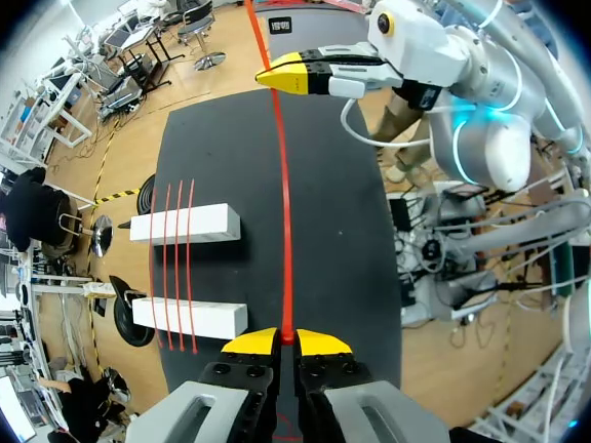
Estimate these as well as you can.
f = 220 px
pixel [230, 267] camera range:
52.5 cm
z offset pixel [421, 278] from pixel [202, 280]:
57.6 cm
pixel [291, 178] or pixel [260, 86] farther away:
Pixel [260, 86]
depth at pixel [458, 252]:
94.8 cm
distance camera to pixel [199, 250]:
53.6 cm
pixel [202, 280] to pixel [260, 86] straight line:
179.6 cm
